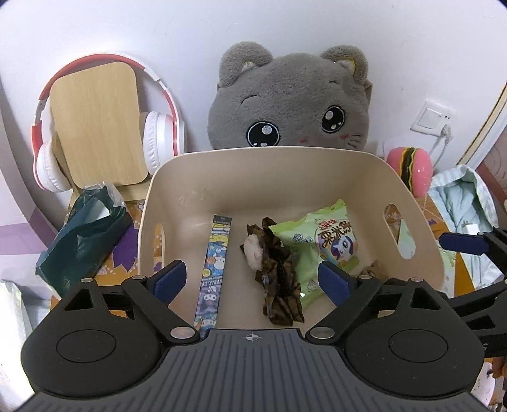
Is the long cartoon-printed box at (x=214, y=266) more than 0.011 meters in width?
yes
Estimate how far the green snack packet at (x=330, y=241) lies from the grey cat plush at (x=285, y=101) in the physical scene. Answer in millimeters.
roughly 175 millimeters
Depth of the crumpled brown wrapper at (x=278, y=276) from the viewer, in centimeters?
roughly 24.8 centimeters
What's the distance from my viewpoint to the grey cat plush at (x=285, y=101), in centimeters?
roughly 27.3 centimeters
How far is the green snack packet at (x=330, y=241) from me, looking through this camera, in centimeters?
roughly 24.8 centimeters
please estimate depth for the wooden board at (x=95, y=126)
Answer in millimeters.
roughly 255 millimeters
